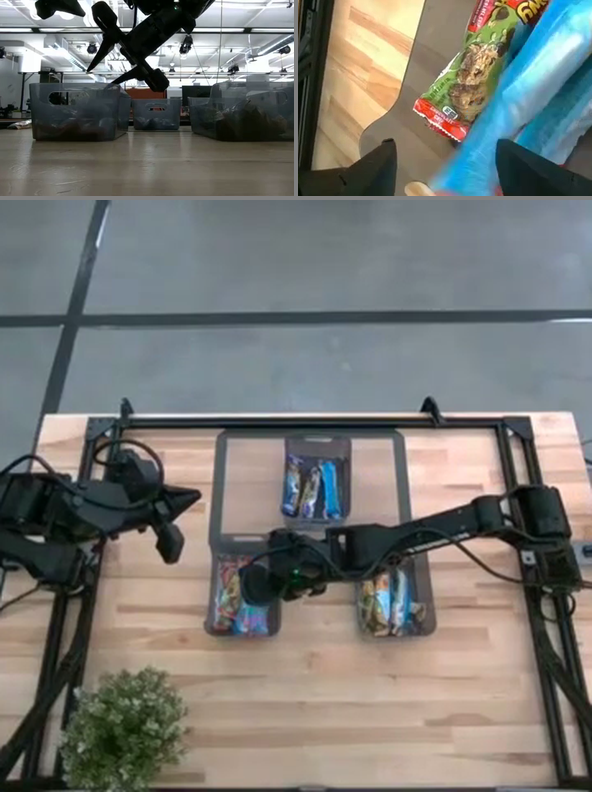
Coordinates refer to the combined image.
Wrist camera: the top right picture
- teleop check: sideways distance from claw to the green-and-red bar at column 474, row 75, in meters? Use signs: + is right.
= 0.02
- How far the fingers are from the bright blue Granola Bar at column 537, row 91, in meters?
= 0.06
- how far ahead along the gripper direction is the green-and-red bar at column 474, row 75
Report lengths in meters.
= 0.06
